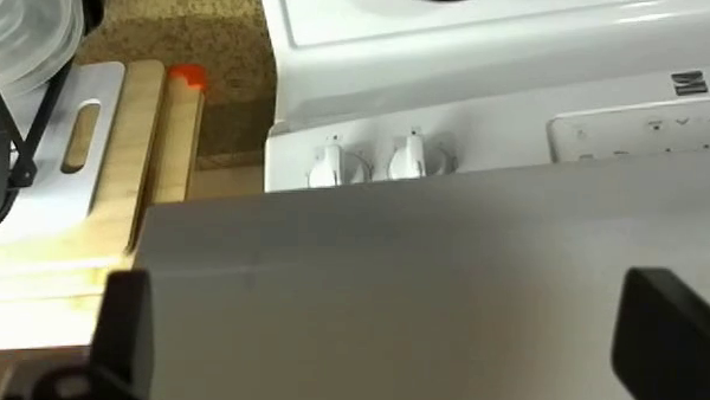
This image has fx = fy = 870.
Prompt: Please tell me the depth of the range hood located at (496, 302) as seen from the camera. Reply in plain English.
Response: The camera sees the range hood located at (496, 302) at a depth of 24.8 cm.

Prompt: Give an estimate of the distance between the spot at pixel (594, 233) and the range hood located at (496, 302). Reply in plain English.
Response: The spot at pixel (594, 233) and the range hood located at (496, 302) sit about 3.2 cm from each other.

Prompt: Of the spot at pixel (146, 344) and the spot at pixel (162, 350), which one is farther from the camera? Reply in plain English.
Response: Of the spot at pixel (162, 350) and the spot at pixel (146, 344), the more distant from the viewpoint is the spot at pixel (162, 350).

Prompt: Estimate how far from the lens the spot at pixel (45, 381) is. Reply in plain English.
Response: The spot at pixel (45, 381) is at a depth of 11.0 cm.

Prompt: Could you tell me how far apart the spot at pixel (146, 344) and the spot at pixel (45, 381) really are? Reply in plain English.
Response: A straight line from the spot at pixel (146, 344) to the spot at pixel (45, 381) would be 2.3 cm long.

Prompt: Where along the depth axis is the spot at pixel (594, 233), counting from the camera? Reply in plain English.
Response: The spot at pixel (594, 233) lies at roughly 24.3 cm from the camera.

